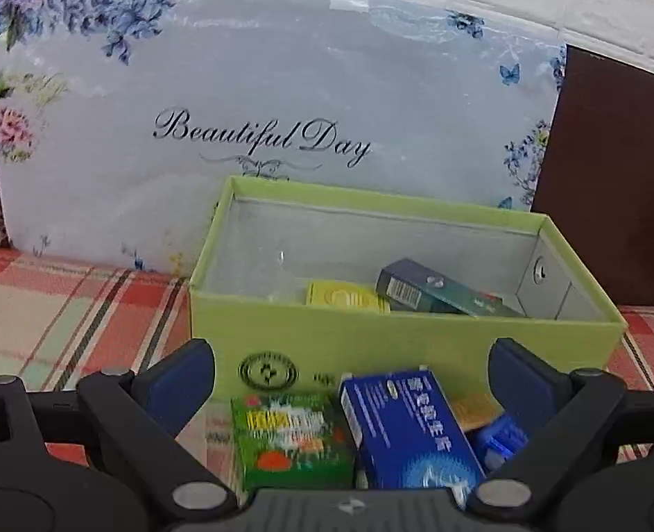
How far back is pixel (223, 251) relative to pixel (401, 455), as seen by the camera?
Answer:
Around 11.6 centimetres, I think.
Check whether the distance from the camera to pixel (183, 250) exceeds 20 centimetres. Reply YES or NO.
Answer:
YES
If I drew a straight line from pixel (223, 251) to pixel (513, 144), how long would it be?
Answer:
Around 24.8 centimetres, point to point.
Estimate the distance between the camera and pixel (514, 56).
Answer:
Its depth is about 36.4 centimetres.
